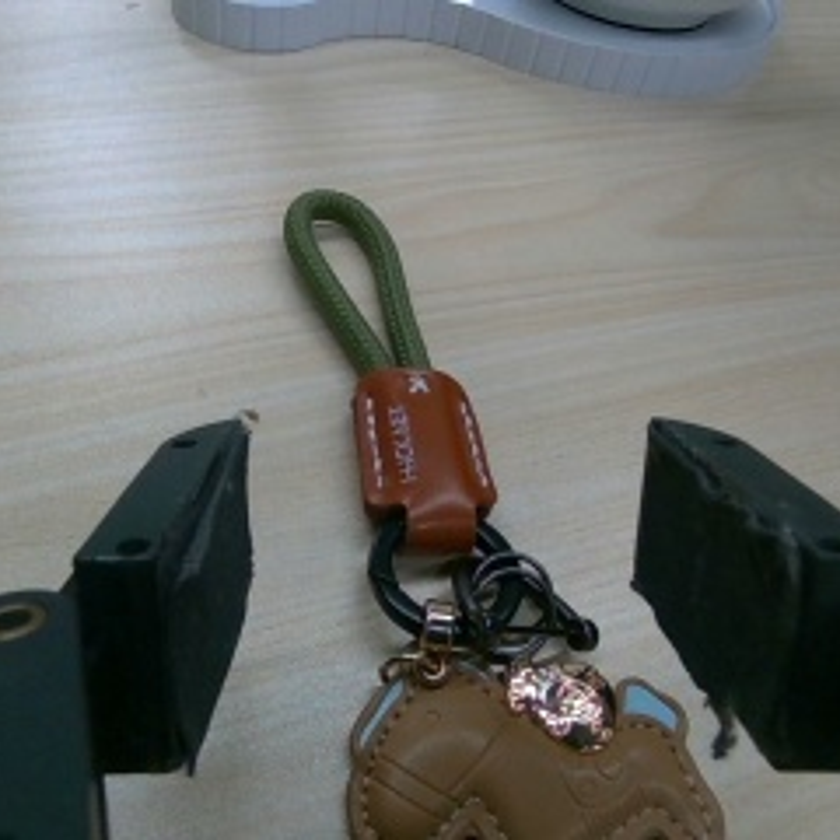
<question>Camera-frame coordinates of the tan leather charm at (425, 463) (x forward, y right, z up), in mm?</question>
<answer>(139, 7, -8)</answer>
<question>What is the camera-relative position of the keychain, in mm, with the axes x forward, y right, z up?</question>
<answer>(113, 18, -49)</answer>
